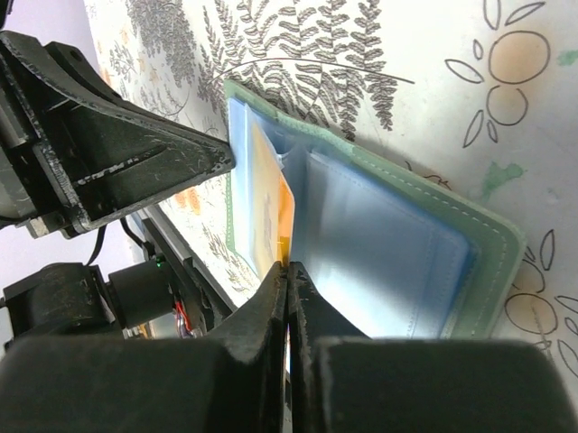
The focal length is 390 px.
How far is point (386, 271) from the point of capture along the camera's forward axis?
0.131m

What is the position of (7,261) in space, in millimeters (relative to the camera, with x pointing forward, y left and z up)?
(622, 452, -72)

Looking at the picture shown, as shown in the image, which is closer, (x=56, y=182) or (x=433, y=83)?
(x=433, y=83)

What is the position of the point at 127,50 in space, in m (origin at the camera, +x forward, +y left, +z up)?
(0.349, 0.144, 0.148)

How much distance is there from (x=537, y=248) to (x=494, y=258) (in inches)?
0.44

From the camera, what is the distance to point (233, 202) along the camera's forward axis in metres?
0.233

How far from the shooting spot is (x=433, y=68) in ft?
0.327

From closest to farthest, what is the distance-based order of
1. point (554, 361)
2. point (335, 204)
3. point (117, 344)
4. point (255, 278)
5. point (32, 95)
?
point (117, 344), point (554, 361), point (335, 204), point (32, 95), point (255, 278)

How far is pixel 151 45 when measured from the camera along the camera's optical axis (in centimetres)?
28.9

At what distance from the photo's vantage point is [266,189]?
0.165 meters

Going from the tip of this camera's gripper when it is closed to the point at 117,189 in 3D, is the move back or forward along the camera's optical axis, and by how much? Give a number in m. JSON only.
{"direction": "forward", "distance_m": 0.055}

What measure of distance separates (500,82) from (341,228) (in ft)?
0.240

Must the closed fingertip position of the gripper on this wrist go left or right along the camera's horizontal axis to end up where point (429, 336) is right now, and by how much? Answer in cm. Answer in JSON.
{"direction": "right", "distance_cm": 4.5}

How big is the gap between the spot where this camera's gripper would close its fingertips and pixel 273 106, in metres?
0.070

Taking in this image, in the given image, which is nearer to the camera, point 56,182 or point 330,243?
point 330,243

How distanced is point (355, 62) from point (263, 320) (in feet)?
0.275

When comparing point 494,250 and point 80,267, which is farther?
point 80,267

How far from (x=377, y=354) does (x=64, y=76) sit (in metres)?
0.219

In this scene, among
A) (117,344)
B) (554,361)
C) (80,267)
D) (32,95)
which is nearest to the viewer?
(117,344)

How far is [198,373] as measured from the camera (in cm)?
3.2

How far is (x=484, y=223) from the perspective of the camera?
0.099 meters

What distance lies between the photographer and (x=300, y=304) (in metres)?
0.098

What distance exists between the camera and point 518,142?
0.286ft

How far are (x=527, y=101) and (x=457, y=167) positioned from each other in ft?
0.077

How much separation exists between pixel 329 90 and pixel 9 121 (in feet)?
0.500

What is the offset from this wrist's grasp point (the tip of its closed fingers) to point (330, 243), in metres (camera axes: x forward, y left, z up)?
(0.004, -0.017, 0.010)

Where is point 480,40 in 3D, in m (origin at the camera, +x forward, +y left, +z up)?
(0.088, -0.043, 0.040)
